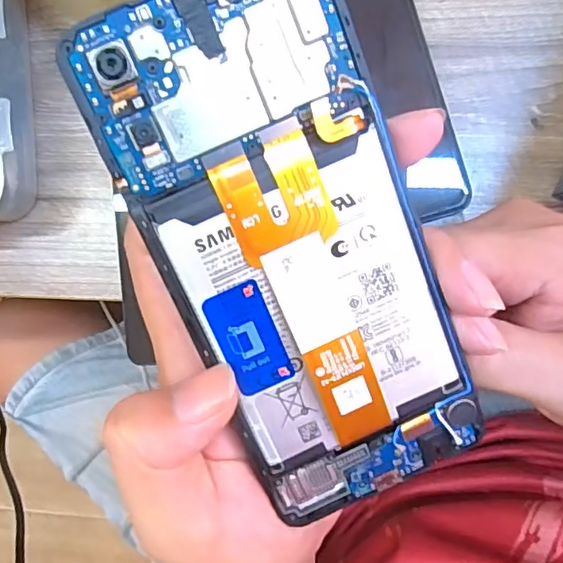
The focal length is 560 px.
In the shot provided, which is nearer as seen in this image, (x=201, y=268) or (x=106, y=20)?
(x=106, y=20)

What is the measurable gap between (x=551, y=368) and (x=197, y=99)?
13.5 centimetres

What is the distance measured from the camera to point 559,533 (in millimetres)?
308

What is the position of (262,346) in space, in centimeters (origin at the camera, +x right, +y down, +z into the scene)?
(-0.6, 1.9, 16.6)

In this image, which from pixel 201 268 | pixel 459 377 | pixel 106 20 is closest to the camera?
pixel 106 20

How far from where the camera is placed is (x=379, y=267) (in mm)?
167

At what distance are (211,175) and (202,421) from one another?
6.7 cm

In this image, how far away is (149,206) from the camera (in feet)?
0.485

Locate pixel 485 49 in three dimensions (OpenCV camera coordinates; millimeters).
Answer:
(97, -111, 271)

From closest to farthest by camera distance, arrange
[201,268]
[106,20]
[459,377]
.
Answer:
1. [106,20]
2. [201,268]
3. [459,377]

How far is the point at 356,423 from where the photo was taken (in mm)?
179

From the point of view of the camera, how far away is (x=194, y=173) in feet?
0.487

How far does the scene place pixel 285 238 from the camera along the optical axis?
15.7 cm

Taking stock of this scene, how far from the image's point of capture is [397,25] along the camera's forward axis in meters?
0.262

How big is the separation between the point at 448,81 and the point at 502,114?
30 mm

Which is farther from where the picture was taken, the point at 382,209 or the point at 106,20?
the point at 382,209

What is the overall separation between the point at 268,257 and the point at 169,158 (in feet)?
0.126

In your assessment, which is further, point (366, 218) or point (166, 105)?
point (366, 218)

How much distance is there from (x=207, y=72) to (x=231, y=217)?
39 mm

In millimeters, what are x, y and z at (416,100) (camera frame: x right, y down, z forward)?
(62, -84, 260)

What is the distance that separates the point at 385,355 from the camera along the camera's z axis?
17.6 cm

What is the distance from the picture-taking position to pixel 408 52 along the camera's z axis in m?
0.262

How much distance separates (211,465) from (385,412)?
56 millimetres
